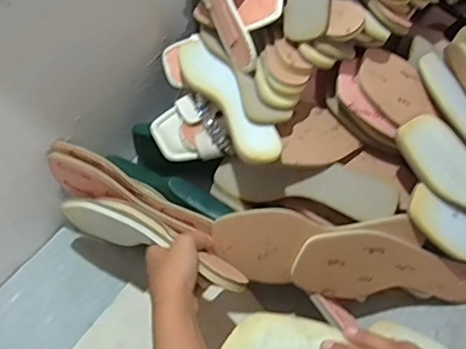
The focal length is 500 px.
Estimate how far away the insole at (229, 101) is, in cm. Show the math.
Opposite edges: (184, 44), (272, 163)
True size ~ 18.7 cm
Apparent size = sqrt((272 - 184)**2 + (163 - 44)**2) = 148 px
Depth = focal length * true size / apparent size = 500 * 18.7 / 148 = 63.2 cm
